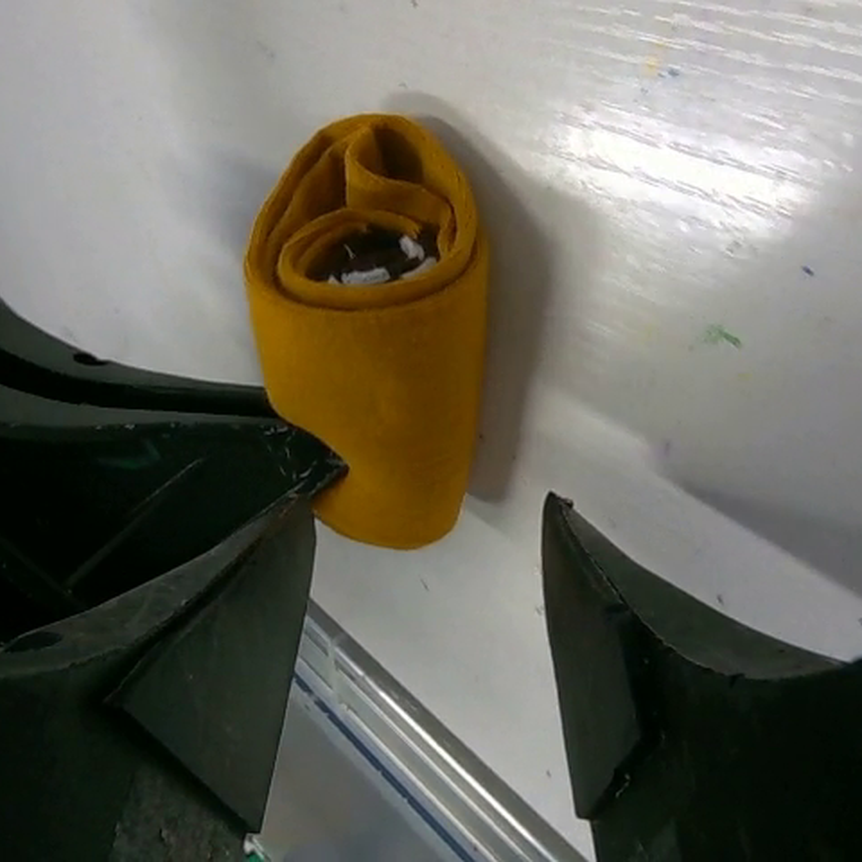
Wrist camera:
(1) Any idea how wide the roll is?
A. 3.6 cm
B. 5.3 cm
Solution: B
(2) How long is the roll in reality?
A. 22.0 cm
B. 10.7 cm
C. 93.1 cm
D. 45.3 cm
Solution: B
